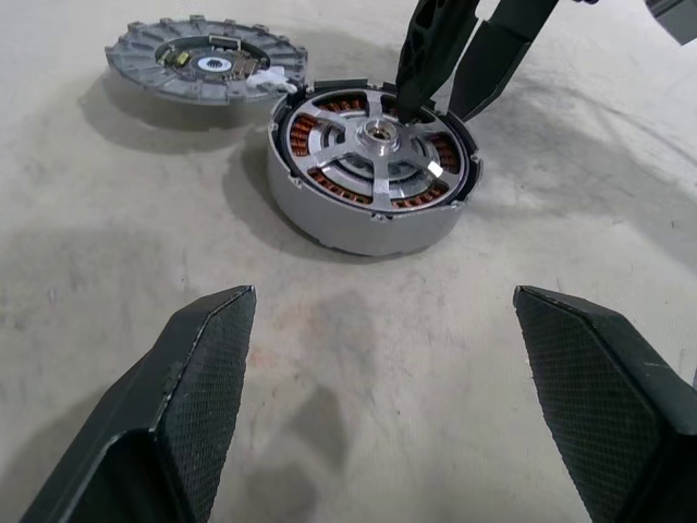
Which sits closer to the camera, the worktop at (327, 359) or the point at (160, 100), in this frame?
the worktop at (327, 359)
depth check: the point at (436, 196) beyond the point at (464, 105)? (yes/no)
no
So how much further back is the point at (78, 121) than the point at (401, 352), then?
approx. 4.3 cm
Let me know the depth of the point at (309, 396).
approx. 14.5 cm
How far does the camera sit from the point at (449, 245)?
approx. 19.7 cm
